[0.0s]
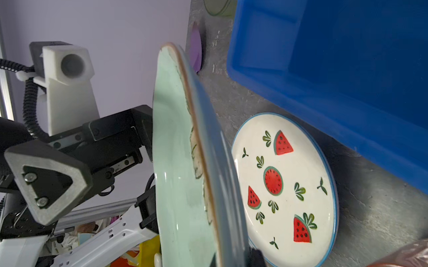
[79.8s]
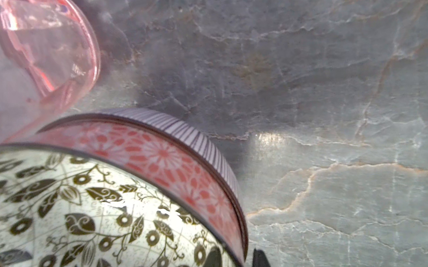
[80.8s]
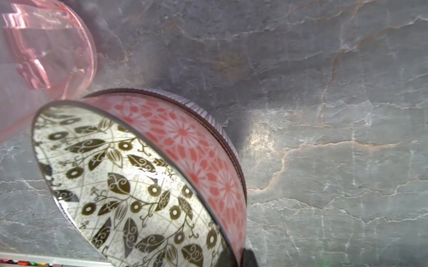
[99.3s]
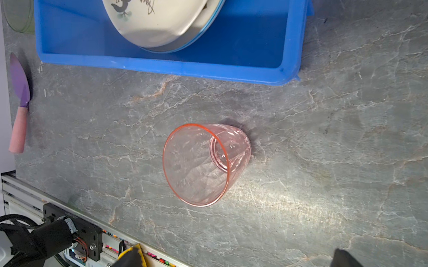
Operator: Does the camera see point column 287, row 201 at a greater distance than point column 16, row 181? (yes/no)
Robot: no
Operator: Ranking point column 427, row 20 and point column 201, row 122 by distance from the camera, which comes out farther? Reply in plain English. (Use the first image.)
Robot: For point column 427, row 20 versus point column 201, row 122, the deeper object is point column 427, row 20.
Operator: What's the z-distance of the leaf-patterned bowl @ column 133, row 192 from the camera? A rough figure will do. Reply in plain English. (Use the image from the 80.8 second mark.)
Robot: The range from the camera to the leaf-patterned bowl @ column 133, row 192 is 158 mm.
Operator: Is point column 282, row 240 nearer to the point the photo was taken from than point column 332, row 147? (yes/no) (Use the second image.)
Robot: no
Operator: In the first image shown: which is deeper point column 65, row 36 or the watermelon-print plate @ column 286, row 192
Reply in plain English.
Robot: Looking at point column 65, row 36 and the watermelon-print plate @ column 286, row 192, the one further back is point column 65, row 36.
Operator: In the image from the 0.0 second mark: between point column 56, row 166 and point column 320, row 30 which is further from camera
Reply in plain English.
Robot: When point column 56, row 166 and point column 320, row 30 are compared by camera distance, the farther is point column 320, row 30.
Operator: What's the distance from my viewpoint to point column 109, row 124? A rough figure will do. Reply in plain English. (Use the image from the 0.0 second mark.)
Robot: Measured from the camera, point column 109, row 124 is 263 mm away.
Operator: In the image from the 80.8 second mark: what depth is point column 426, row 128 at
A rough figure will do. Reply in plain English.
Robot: The camera depth at point column 426, row 128 is 141 mm.
